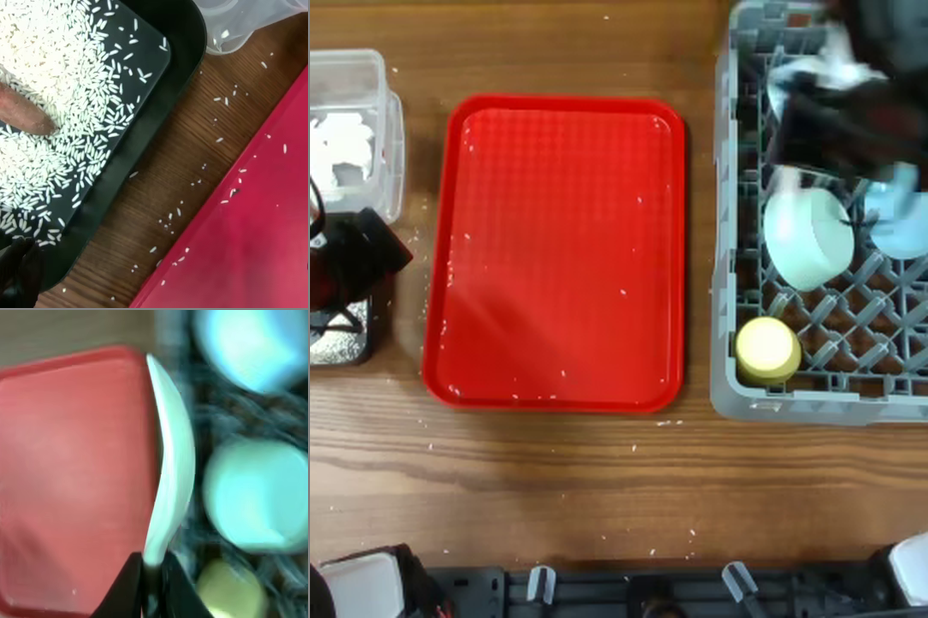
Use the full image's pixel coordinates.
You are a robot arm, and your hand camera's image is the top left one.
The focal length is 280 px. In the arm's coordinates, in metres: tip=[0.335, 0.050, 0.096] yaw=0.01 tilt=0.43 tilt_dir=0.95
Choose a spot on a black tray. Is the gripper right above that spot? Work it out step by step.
Black tray: pixel (159, 103)
Going straight down, the gripper lands at: (135, 185)
Gap right in the image ≈ 0.013 m
Gap up in the image ≈ 0.057 m
Image right, in the arm's axes = (cos(yaw), sin(yaw)) = (cos(0.01), sin(0.01)) = (1.000, 0.010)
Image up, in the arm's axes = (-sin(yaw), cos(yaw)) = (-0.010, 1.000)
Move = gap right × image right + gap up × image up = 0.013 × (1.000, 0.010) + 0.057 × (-0.010, 1.000) = (0.012, 0.057) m
Goal = tip + move = (0.335, 0.050) + (0.012, 0.057) = (0.347, 0.107) m
Length of the move = √(0.012² + 0.057²) = 0.058 m
Lined up (within 0.02 m)? 0.058 ≥ 0.02, so no
